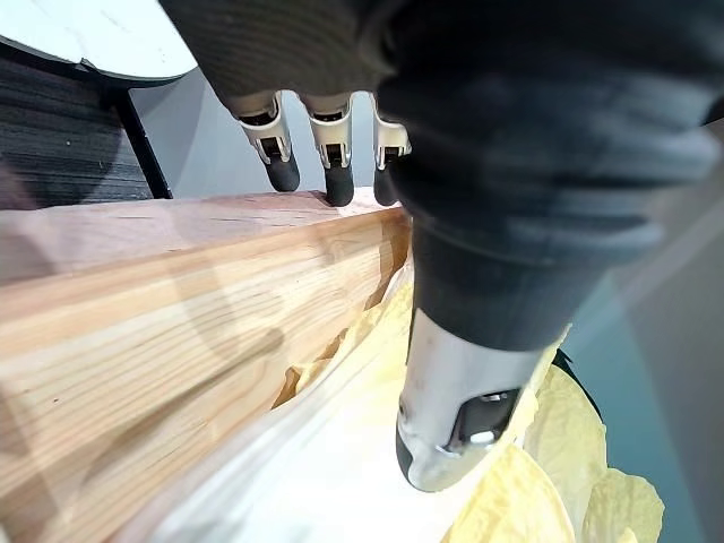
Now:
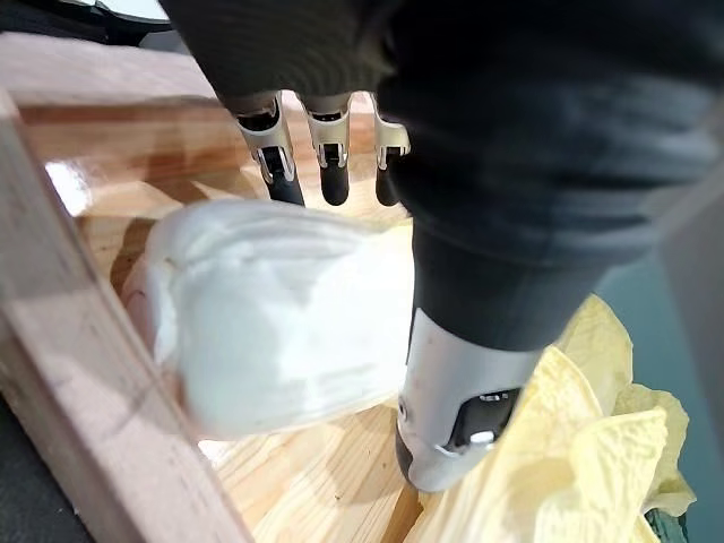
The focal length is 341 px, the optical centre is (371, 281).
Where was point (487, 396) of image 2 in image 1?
on the gripper
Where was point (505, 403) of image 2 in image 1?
on the gripper
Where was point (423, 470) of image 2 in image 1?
on the gripper
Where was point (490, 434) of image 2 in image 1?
on the gripper
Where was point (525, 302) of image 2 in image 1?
on the gripper
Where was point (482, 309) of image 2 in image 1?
on the gripper
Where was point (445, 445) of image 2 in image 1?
on the gripper
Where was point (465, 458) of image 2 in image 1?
on the gripper
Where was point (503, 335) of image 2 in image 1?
on the gripper
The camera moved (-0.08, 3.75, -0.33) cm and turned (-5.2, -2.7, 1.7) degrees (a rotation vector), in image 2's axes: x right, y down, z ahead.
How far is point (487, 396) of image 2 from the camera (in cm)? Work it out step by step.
Same point in image 1: it moves with the camera, so can't triangulate
Estimated depth: about 8.0 cm
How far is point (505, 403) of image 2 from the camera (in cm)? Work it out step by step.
Same point in image 1: it moves with the camera, so can't triangulate
Estimated depth: about 8.2 cm
